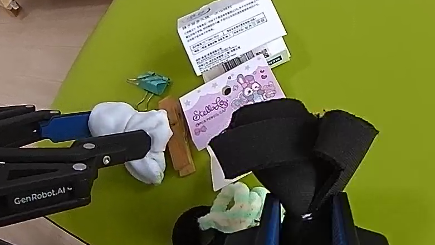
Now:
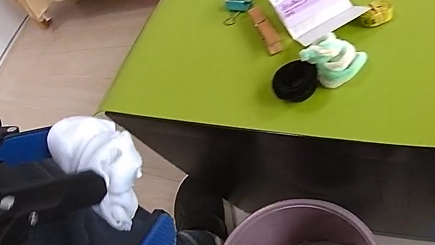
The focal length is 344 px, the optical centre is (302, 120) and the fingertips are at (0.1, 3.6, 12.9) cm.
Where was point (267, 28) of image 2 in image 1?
[178, 137]
